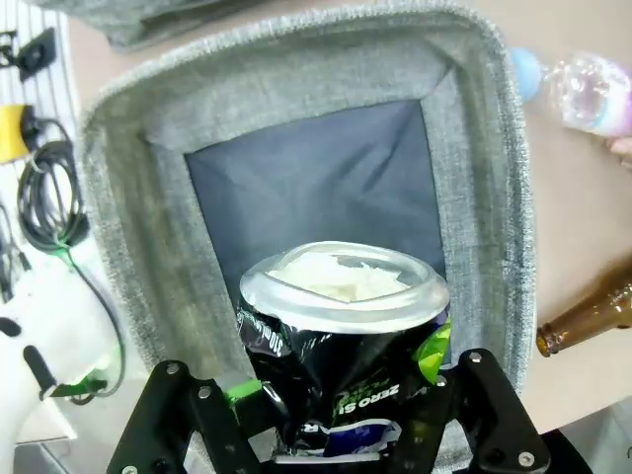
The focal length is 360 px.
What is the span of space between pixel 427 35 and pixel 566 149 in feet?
0.460

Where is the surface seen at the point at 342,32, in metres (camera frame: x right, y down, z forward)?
(0.012, -0.099, 0.146)

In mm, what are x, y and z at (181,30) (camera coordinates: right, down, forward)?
(-94, -149, 205)

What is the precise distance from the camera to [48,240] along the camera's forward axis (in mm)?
391

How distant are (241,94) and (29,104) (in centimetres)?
41.2

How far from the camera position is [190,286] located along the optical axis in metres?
0.256

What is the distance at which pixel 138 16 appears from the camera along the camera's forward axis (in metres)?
0.157

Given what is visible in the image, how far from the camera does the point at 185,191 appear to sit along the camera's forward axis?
235 mm

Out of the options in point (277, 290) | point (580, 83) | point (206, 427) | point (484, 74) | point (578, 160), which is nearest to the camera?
point (206, 427)

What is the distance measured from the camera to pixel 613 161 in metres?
0.209

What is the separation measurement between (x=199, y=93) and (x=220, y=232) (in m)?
0.097

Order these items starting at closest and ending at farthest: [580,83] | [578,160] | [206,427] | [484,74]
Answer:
[206,427] → [484,74] → [580,83] → [578,160]

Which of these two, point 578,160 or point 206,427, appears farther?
point 578,160

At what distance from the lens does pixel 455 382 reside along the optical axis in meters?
0.101

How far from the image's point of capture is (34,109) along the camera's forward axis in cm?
36.3

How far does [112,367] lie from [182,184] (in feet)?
1.302

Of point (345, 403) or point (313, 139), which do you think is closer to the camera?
point (345, 403)

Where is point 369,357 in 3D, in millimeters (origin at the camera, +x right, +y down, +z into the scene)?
(14, 31, 92)

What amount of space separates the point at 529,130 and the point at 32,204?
1.908ft

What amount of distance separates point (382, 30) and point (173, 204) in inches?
6.99

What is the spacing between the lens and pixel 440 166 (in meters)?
0.216

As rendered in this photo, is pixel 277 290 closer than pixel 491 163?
Yes

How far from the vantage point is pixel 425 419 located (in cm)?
8.2
